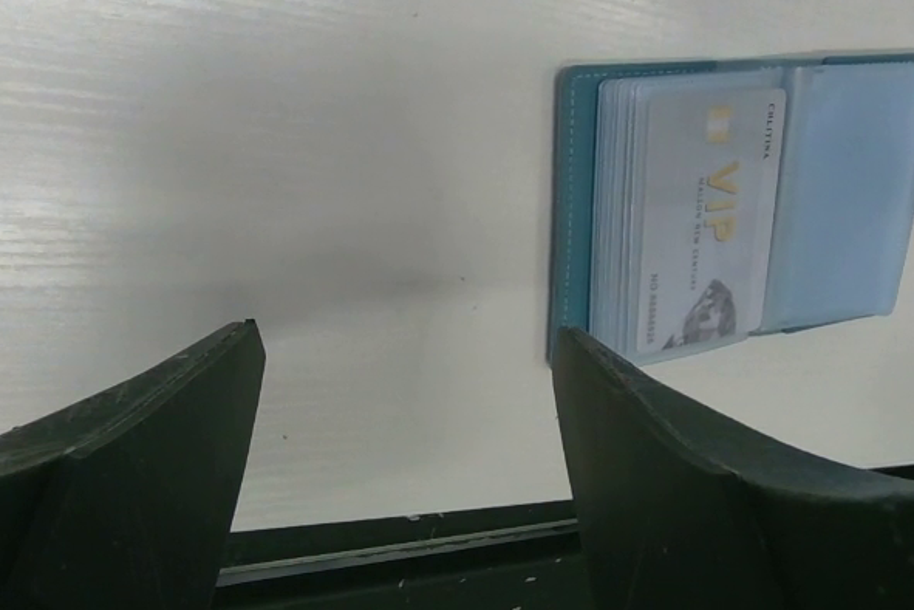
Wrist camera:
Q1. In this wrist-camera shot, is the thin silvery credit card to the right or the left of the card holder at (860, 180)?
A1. left

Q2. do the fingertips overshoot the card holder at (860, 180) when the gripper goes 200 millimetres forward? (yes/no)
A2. yes

